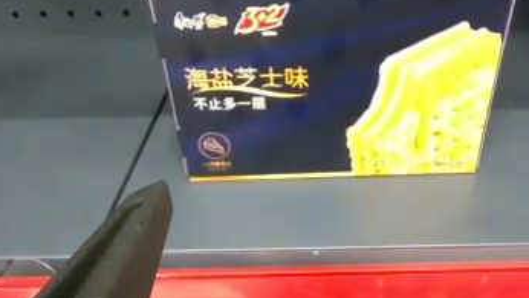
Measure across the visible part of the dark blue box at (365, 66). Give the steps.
True span ~ 15.6 cm
Edges: (165, 72), (499, 63)
Span in the image = sqrt((499 - 165)**2 + (72 - 63)**2) = 334 px
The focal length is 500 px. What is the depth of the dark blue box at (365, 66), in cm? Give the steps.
Depth = focal length * true span / span in the image = 500 * 15.6 / 334 = 23.4 cm
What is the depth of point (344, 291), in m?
0.23
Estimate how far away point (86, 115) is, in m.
0.33
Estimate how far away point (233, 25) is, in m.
0.22
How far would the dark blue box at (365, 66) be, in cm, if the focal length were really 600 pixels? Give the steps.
Depth = focal length * true span / span in the image = 600 * 15.6 / 334 = 28.0 cm
